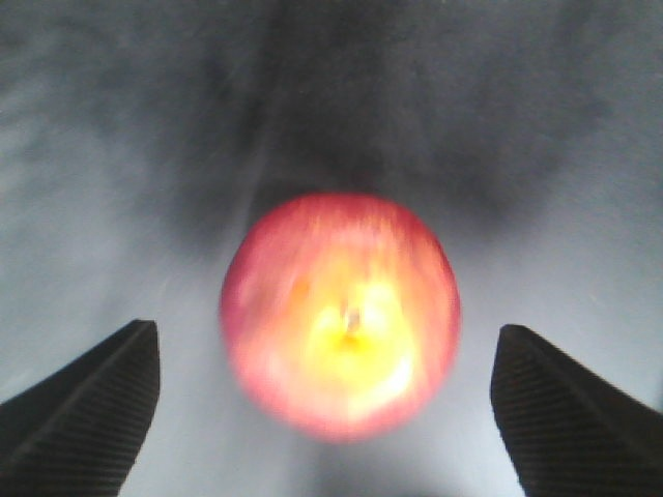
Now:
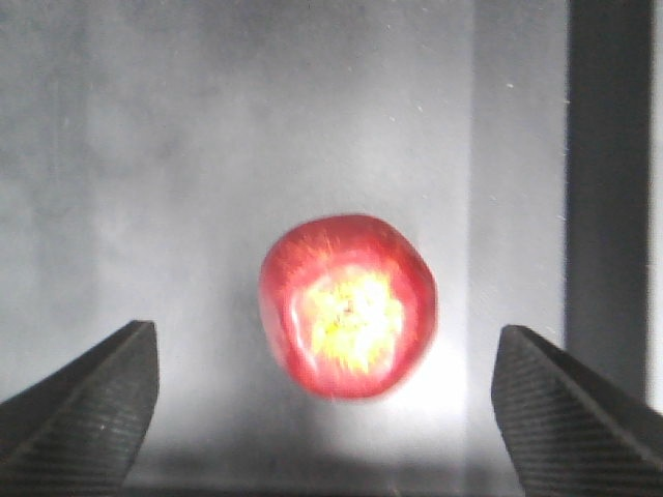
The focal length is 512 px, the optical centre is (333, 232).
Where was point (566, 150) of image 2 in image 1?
out of view
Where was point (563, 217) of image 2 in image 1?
out of view
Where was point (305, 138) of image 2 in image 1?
[437, 421]
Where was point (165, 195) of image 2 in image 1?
[263, 441]
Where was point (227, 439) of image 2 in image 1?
out of view
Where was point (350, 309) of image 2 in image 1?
moved
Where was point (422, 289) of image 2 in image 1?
moved
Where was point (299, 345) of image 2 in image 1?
moved
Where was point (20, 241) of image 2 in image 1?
hidden
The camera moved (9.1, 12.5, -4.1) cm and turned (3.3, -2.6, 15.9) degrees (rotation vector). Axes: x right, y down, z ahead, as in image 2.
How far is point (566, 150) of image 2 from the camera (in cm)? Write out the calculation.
In image 1: out of view, so can't triangulate
Estimated depth ≈ 25.1 cm
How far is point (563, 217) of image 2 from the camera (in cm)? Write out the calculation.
In image 1: out of view, so can't triangulate
Estimated depth ≈ 25.1 cm
